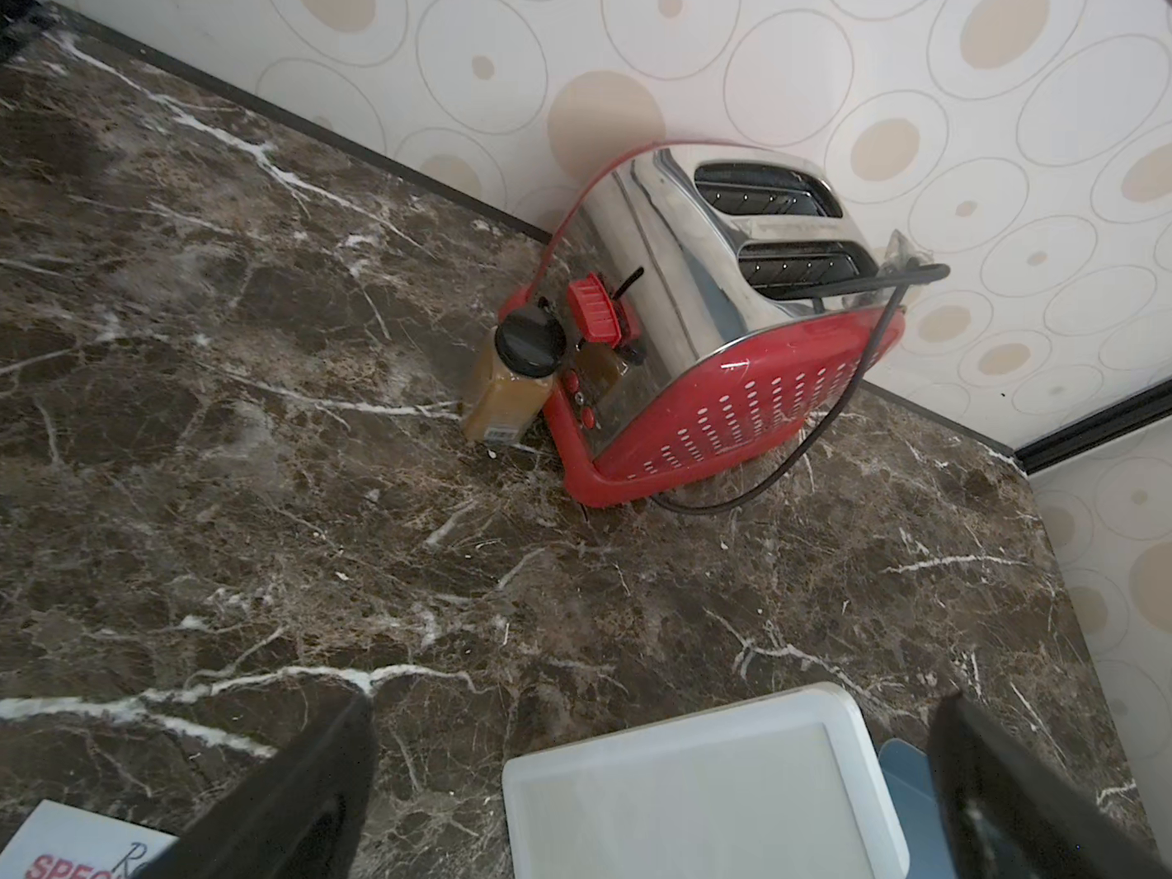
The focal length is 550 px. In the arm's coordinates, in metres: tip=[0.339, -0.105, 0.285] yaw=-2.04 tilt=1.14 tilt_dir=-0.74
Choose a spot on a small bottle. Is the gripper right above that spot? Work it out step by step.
Small bottle: at (510, 382)
Where the gripper would land: (393, 787)
Offset right in the image ≈ 0.008 m
Offset up in the image ≈ 0.197 m
Image right, in the arm's axes = (cos(yaw), sin(yaw)) = (cos(-2.04), sin(-2.04)) = (-0.452, -0.892)
Image up, in the arm's axes = (-sin(yaw), cos(yaw)) = (0.892, -0.452)
Move = offset right × image right + offset up × image up = 0.008 × (-0.452, -0.892) + 0.197 × (0.892, -0.452) = (0.172, -0.096) m
Target = tip + move = (0.339, -0.105) + (0.172, -0.096) = (0.511, -0.201) m
Distance to move = √(0.172² + (-0.096)²) = 0.197 m
Lined up (within 0.02 m)? 0.197 ≥ 0.02, so no
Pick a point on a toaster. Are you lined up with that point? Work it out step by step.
Toaster: at (708, 279)
Where the gripper would land: (393, 787)
Offset right in the image ≈ 0.088 m
Offset up in the image ≈ 0.229 m
Image right, in the arm's axes = (cos(yaw), sin(yaw)) = (cos(-2.04), sin(-2.04)) = (-0.452, -0.892)
Image up, in the arm's axes = (-sin(yaw), cos(yaw)) = (0.892, -0.452)
Move = offset right × image right + offset up × image up = 0.088 × (-0.452, -0.892) + 0.229 × (0.892, -0.452) = (0.164, -0.182) m
Target = tip + move = (0.339, -0.105) + (0.164, -0.182) = (0.503, -0.287) m
Distance to move = √(0.164² + (-0.182)²) = 0.245 m
Lined up (within 0.02 m)? 0.245 ≥ 0.02, so no
